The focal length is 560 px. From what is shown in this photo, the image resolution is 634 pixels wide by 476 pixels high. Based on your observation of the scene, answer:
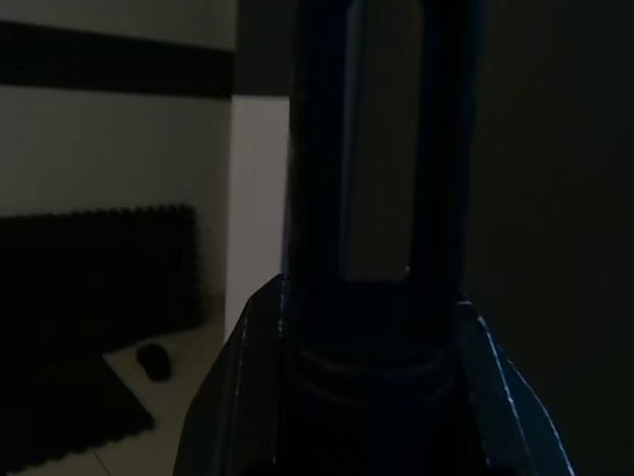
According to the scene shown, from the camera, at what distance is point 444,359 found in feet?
0.233

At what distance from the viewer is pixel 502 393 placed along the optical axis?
0.237ft

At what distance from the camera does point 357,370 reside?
0.069 metres

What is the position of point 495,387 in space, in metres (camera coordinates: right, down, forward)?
(0.023, 0.019, 0.073)

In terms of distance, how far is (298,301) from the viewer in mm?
71

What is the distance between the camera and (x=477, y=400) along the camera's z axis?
7.1cm

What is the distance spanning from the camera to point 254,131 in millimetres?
927

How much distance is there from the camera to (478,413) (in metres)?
0.069

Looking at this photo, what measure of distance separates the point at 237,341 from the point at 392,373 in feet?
0.074

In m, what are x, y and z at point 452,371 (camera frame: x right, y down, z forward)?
(0.017, 0.017, 0.072)

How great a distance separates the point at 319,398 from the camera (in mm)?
70

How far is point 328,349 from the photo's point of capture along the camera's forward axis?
0.070 meters

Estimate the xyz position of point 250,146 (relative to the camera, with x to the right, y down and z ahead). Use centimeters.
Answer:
(-11.3, -15.5, 93.8)
